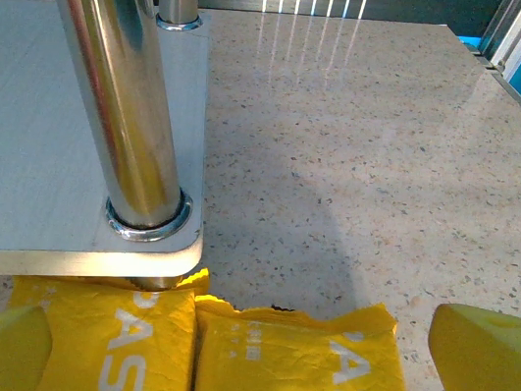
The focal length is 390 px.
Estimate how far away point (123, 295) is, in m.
0.152
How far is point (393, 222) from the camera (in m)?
0.228
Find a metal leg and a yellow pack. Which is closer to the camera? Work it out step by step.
Metal leg: pixel (178, 16), depth ≈ 24.3 cm
Yellow pack: pixel (269, 361), depth ≈ 14.1 cm
Comparison: 14.1 < 24.3
Answer: yellow pack
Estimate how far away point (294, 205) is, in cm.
23.2
